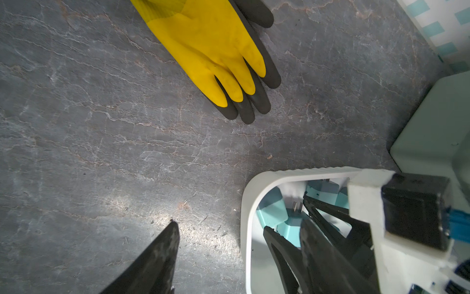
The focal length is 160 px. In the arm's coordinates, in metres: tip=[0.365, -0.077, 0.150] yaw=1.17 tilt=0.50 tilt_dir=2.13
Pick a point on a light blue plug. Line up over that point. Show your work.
Light blue plug: at (271, 211)
Spot straight below the gripper: (207, 176)
Offset right in the image ~ 0.086 m
Offset up in the image ~ -0.049 m
Image right, in the arm's axes = (cos(yaw), sin(yaw)) = (cos(1.17), sin(1.17)) = (0.390, 0.921)
Image up, in the arm's axes = (-sin(yaw), cos(yaw)) = (-0.921, 0.390)
Move = offset right * image right + offset up * image up = 0.086 * (0.390, 0.921) + (-0.049) * (-0.921, 0.390) = (0.079, 0.060) m
Goal = tip + move = (0.365, -0.077) + (0.079, 0.060) = (0.444, -0.017) m
Distance to move = sqrt(0.079**2 + 0.060**2) = 0.099 m
Lined up before the move (within 0.02 m)? 0.099 >= 0.02, so no
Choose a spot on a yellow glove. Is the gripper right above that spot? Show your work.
Yellow glove: at (204, 31)
Spot straight below the gripper: (207, 176)
Offset right in the image ~ -0.004 m
Offset up in the image ~ 0.162 m
Image right, in the arm's axes = (cos(yaw), sin(yaw)) = (cos(1.17), sin(1.17)) = (0.390, 0.921)
Image up, in the arm's axes = (-sin(yaw), cos(yaw)) = (-0.921, 0.390)
Move = offset right * image right + offset up * image up = -0.004 * (0.390, 0.921) + 0.162 * (-0.921, 0.390) = (-0.151, 0.059) m
Goal = tip + move = (0.365, -0.077) + (-0.151, 0.059) = (0.214, -0.018) m
Distance to move = sqrt((-0.151)**2 + 0.059**2) = 0.162 m
Lined up (within 0.02 m)? 0.162 >= 0.02, so no
